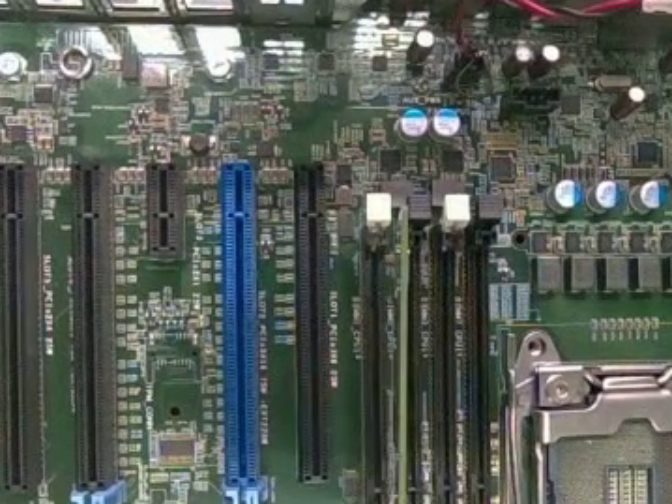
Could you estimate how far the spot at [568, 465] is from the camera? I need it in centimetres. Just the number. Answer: 21.4
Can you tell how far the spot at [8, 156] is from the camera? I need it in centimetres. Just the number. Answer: 21.7
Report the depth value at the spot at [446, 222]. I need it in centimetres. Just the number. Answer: 20.4
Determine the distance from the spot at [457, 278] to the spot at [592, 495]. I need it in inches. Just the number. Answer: 3.1
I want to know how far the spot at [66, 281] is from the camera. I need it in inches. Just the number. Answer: 8.4
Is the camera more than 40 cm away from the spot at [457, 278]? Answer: no
